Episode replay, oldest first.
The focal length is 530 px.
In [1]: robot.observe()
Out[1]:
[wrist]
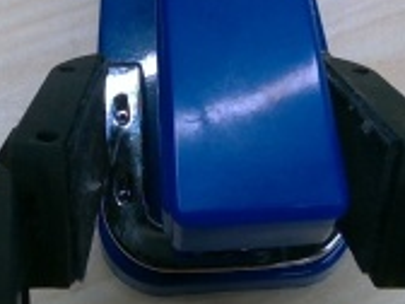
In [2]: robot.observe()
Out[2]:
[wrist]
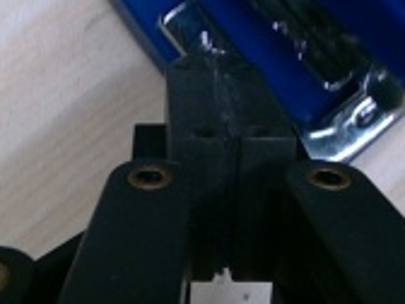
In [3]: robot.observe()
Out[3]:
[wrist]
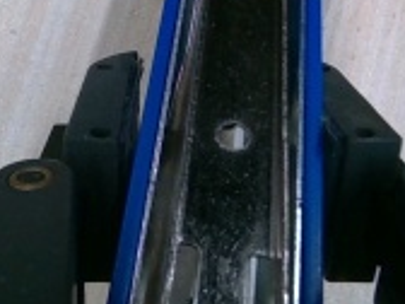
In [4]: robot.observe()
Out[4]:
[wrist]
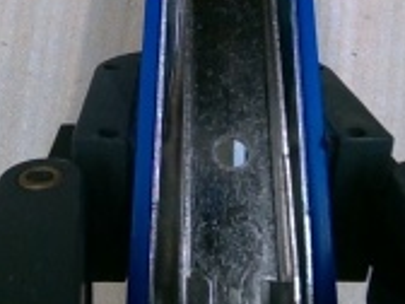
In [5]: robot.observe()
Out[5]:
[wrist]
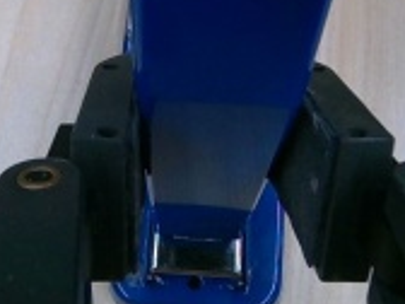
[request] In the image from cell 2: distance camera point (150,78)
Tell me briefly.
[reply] Looks like 117 millimetres.
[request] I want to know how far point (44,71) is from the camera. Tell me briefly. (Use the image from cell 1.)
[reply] Roughly 135 millimetres.
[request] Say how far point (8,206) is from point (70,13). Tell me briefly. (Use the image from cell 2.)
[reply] ~45 millimetres
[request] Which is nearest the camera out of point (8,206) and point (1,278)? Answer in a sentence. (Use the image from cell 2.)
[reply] I'd say point (1,278).
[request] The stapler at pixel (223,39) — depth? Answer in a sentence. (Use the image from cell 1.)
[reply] That's 83 millimetres.
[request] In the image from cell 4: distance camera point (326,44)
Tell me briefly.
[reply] 121 millimetres from the camera.
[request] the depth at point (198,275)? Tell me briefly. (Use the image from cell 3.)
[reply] About 66 millimetres.
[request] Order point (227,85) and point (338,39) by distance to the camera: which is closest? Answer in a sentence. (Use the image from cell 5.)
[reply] Point (227,85) is nearer the lens.
